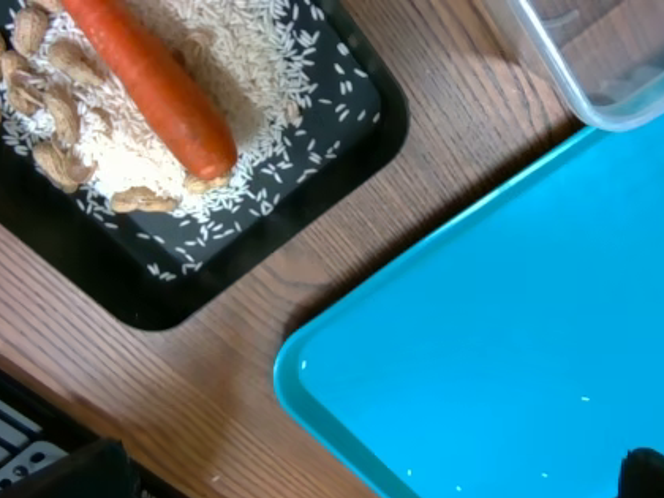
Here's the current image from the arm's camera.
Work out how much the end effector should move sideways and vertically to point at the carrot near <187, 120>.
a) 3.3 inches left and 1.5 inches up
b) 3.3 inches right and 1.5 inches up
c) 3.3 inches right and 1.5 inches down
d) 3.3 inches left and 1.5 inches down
a
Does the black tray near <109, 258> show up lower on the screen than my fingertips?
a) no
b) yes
a
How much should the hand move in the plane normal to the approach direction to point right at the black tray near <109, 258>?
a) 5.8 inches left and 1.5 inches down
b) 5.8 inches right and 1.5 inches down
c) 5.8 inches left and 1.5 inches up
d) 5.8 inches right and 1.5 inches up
a
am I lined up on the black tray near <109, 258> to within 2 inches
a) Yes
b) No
b
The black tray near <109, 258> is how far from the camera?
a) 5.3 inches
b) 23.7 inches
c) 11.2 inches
c
